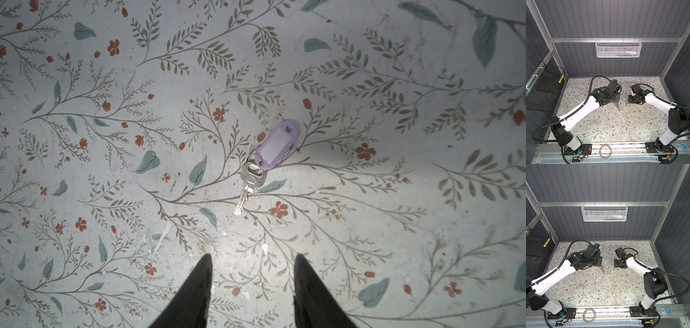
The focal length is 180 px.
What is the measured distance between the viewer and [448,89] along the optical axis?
0.481ft

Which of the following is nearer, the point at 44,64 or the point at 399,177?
the point at 399,177

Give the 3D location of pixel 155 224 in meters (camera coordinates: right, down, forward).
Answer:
(-0.111, 0.067, 0.206)

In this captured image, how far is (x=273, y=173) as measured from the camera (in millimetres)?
178

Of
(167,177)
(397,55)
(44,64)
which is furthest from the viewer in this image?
(44,64)

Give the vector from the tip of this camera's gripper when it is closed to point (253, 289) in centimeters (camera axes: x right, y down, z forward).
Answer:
(-0.2, 7.2, 9.3)

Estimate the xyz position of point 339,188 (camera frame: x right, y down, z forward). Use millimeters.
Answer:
(77, 23, 167)

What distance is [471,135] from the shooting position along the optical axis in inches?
5.72

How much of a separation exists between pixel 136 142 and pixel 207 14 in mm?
145

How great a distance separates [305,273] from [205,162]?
141 millimetres

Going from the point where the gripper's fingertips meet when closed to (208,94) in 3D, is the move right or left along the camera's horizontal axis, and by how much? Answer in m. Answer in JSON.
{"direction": "left", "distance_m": 0.047}

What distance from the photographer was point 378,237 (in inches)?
6.40

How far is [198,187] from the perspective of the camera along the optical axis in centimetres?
19.4

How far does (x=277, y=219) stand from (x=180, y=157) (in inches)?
4.61

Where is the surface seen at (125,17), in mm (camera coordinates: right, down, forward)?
(-140, -145, 199)

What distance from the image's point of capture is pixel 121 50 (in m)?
0.20

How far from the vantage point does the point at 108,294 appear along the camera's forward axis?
0.22m

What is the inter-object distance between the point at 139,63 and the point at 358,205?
0.26 meters

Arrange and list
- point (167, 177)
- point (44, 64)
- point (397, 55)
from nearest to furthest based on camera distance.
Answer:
point (397, 55)
point (167, 177)
point (44, 64)

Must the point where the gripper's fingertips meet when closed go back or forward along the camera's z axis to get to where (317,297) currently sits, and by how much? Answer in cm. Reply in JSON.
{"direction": "back", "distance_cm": 2.9}

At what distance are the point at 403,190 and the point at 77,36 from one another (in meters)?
0.37

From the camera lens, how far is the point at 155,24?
19.3 centimetres

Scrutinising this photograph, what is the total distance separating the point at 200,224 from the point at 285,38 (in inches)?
7.50

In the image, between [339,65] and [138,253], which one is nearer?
[339,65]

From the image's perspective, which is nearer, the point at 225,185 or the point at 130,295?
the point at 225,185

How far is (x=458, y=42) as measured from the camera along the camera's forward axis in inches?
5.66

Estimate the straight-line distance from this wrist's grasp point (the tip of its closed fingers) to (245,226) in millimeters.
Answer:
92
